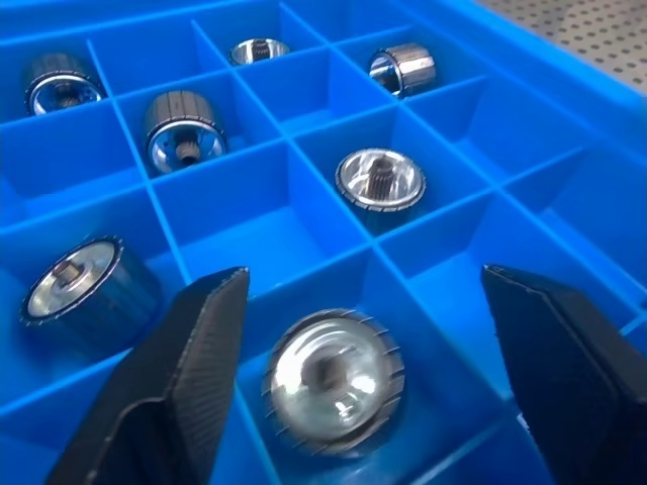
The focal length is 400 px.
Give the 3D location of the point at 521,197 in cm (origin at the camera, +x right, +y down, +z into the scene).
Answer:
(7.5, -1.8, 15.2)

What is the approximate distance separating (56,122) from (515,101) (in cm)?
19.0

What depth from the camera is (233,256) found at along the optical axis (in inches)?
6.09

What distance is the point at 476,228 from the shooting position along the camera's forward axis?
5.89 inches

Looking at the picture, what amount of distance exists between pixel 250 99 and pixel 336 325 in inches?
4.24

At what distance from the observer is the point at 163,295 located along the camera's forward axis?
0.457 feet

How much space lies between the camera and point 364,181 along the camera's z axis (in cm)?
15.2

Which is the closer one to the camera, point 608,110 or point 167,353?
point 167,353

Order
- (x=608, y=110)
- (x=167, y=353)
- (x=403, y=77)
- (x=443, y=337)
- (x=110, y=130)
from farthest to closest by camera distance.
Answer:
(x=403, y=77) → (x=110, y=130) → (x=608, y=110) → (x=443, y=337) → (x=167, y=353)

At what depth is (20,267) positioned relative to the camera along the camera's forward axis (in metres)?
0.127

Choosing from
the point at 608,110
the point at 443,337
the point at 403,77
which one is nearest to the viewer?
the point at 443,337

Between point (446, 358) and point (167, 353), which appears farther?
point (446, 358)

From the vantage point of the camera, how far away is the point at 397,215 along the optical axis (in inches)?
5.80

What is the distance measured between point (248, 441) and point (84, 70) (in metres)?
0.181

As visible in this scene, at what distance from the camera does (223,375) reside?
0.270 ft

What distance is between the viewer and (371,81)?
0.175 m

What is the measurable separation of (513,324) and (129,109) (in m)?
0.164

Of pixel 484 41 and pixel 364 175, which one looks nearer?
pixel 364 175

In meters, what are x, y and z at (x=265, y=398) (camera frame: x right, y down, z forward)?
(-0.016, 0.041, 0.105)

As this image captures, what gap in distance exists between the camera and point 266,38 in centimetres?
21.3

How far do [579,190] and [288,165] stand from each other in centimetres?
11.8

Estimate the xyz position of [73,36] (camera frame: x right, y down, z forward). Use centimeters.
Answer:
(-11.7, -9.6, 18.0)

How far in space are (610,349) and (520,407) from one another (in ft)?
0.089
